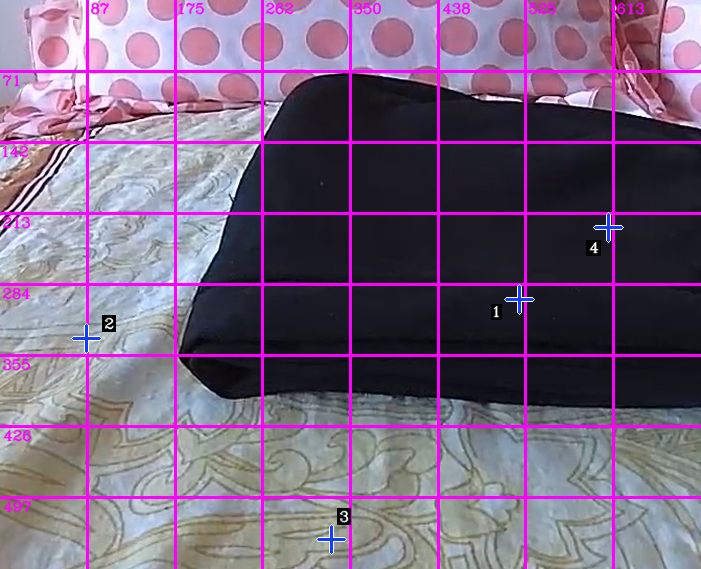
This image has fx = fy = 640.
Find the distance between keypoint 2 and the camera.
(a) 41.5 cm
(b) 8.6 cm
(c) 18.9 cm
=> c
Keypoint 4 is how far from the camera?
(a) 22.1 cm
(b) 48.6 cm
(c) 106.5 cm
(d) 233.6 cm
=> a
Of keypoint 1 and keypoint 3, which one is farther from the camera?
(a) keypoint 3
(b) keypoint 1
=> b
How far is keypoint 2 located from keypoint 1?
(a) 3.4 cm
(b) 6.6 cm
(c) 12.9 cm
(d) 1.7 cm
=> c
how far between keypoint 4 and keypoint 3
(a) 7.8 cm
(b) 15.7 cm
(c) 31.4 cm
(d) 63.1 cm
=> b
